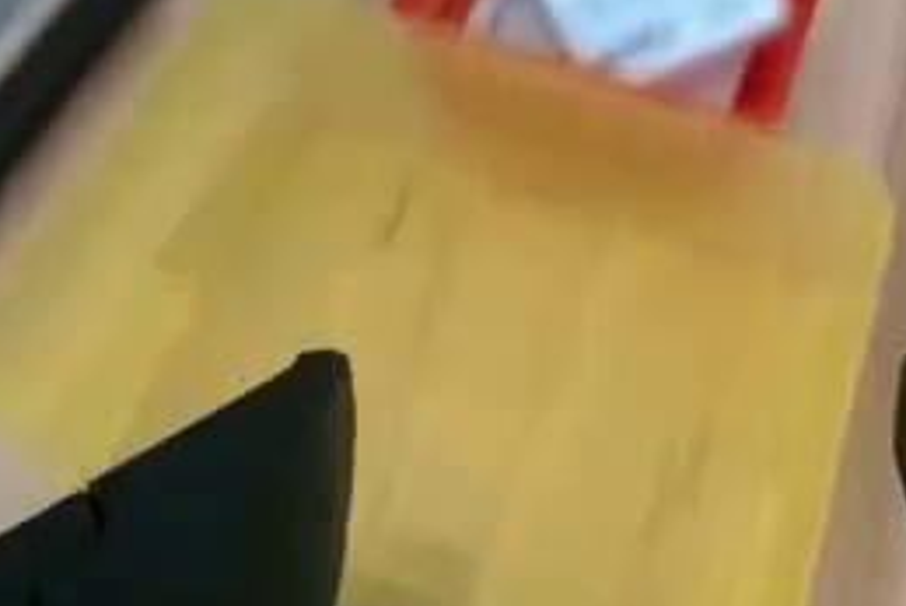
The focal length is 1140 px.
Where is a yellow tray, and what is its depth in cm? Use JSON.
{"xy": [582, 267], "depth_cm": 43.1}
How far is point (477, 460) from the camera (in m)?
0.39
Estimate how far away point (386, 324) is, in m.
0.41
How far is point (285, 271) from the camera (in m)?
0.42
